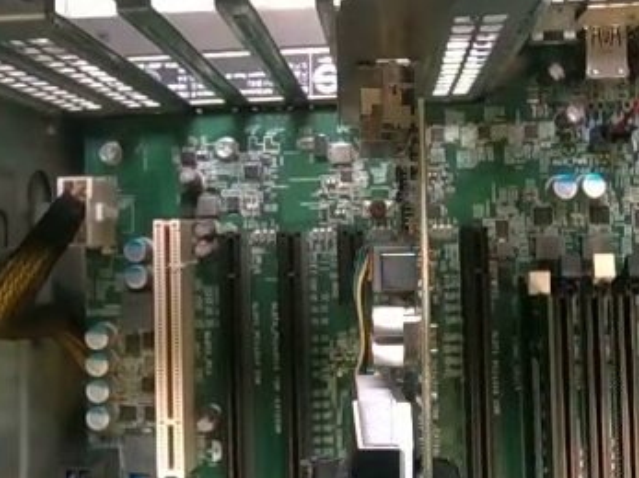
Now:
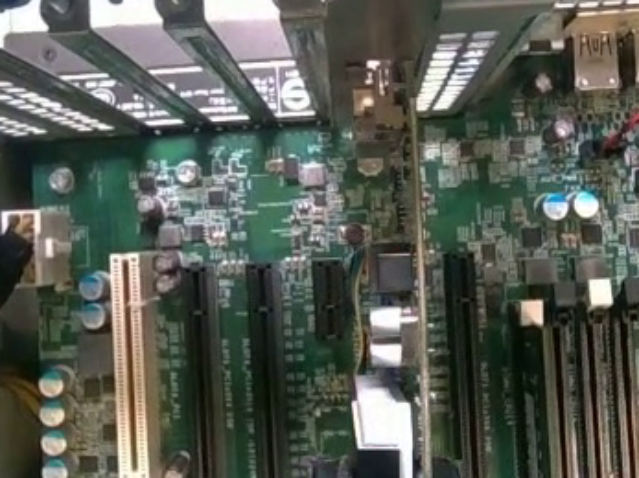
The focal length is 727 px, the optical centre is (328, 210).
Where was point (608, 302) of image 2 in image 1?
[611, 275]
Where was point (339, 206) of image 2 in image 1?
[364, 183]
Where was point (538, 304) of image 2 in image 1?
[545, 275]
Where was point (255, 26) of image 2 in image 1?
[292, 15]
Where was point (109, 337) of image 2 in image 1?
[150, 296]
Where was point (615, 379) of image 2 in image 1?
[618, 350]
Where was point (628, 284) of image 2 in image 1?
[632, 259]
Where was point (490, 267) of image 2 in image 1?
[503, 242]
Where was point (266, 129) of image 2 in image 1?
[298, 110]
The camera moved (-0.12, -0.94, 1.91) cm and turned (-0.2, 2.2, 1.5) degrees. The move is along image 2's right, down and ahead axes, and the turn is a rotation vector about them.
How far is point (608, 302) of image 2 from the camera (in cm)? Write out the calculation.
In image 1: (611, 275)
Lens distortion: small
With the camera's turn undone = (611, 275) rotated by (0.2, -2.2, -1.5) degrees = (581, 265)
Disparity in y = 265 - 302 = -37 px
Pixels from centre = 265 - 210 = 55 px
Depth = (focal length * move down - pixels from centre * move ahead) / disparity = (727 * (-0.94) - 55 * 1.91) / (-37) = (-683.38 - 105.05) / (-37) = -788.43 / (-37) = 21.3 cm
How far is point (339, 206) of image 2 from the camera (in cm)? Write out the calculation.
In image 1: (364, 183)
Lens distortion: small
With the camera's turn undone = (364, 183) rotated by (0.2, -2.2, -1.5) degrees = (335, 180)
Disparity in y = 180 - 206 = -26 px
Pixels from centre = 180 - 210 = -30 px
Depth = (focal length * move down - pixels from centre * move ahead) / disparity = (727 * (-0.94) - (-30) * 1.91) / (-26) = (-683.38 - (-57.3)) / (-26) = -626.08 / (-26) = 24.1 cm
